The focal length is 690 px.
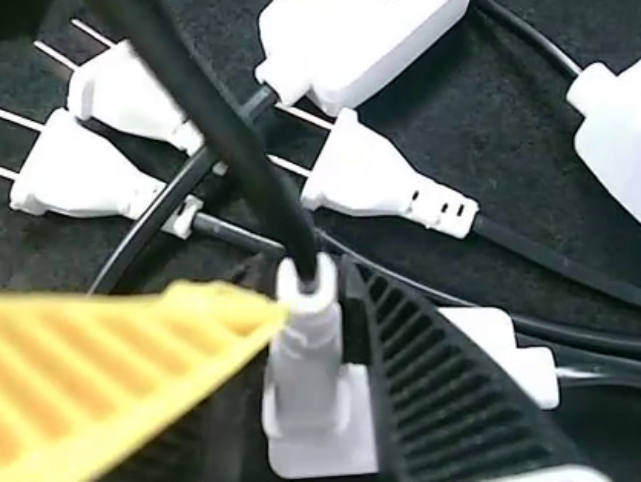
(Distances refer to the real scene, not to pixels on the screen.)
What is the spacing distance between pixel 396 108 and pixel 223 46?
0.047 metres

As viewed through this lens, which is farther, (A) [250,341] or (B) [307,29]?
(B) [307,29]

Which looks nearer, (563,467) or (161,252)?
(563,467)

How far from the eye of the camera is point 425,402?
3.71 inches

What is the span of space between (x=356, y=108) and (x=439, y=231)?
0.036 meters

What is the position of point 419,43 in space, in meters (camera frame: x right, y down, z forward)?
(0.023, -0.046, 0.160)

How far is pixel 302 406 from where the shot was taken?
0.119 metres

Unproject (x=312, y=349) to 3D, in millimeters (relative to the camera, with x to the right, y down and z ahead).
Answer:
(-1, 17, 111)

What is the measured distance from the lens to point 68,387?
0.061m

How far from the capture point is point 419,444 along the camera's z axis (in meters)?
0.088

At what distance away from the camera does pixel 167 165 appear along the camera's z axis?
16.6cm

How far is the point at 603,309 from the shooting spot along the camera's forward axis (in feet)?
0.504

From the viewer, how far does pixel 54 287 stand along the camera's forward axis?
0.160 m

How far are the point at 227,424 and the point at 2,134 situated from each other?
11.1cm

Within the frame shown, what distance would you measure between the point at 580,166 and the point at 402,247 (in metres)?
0.047

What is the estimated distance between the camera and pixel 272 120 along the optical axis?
0.551ft

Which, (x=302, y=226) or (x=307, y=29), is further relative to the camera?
(x=307, y=29)

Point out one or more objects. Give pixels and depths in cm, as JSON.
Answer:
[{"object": "white two-prong plug", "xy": [310, 407], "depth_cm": 11.9}]
